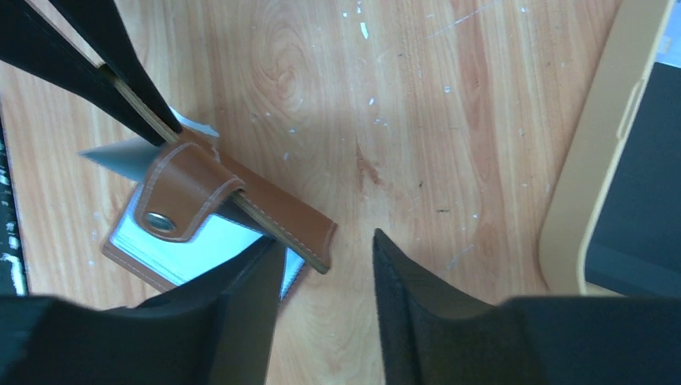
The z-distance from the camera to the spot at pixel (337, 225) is 19 cm.
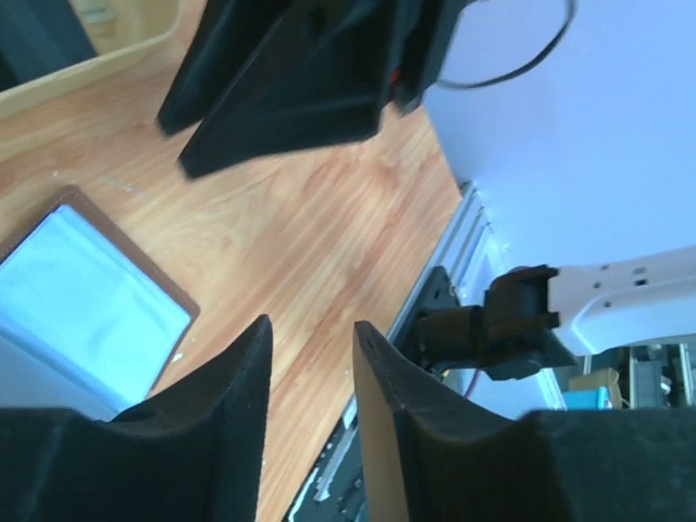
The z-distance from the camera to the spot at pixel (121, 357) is 23 cm.
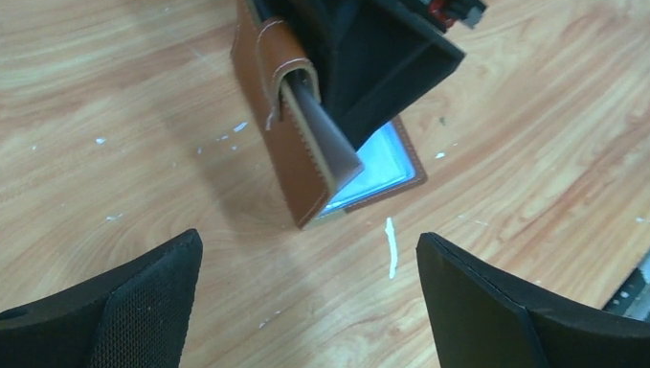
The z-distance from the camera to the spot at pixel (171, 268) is 12 cm.
